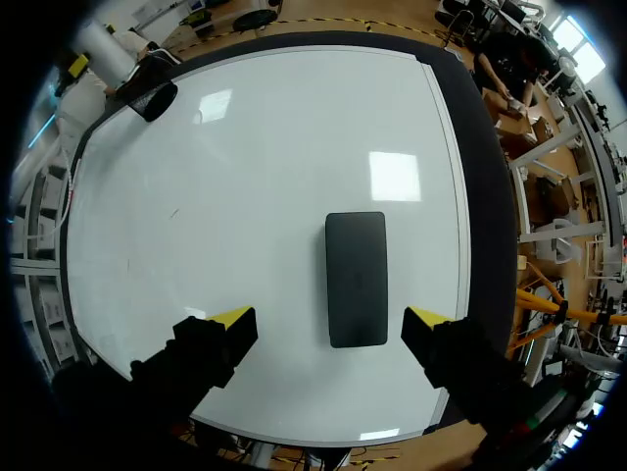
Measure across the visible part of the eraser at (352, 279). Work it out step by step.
Real span ≈ 4.7 cm
Endpoints: (326, 280), (387, 278)
Apparent span = sqrt((387 - 326)^2 + (280 - 278)^2) = 61 px
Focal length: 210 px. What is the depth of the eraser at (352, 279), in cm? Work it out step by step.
Distance from the camera = focal length * real span / apparent span = 210 * 4.7 / 61 = 16.2 cm
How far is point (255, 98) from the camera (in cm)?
21.2
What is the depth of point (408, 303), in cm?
18.9
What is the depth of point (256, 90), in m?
0.21
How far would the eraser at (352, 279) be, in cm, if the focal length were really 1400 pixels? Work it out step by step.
Distance from the camera = focal length * real span / apparent span = 1400 * 4.7 / 61 = 107.9 cm
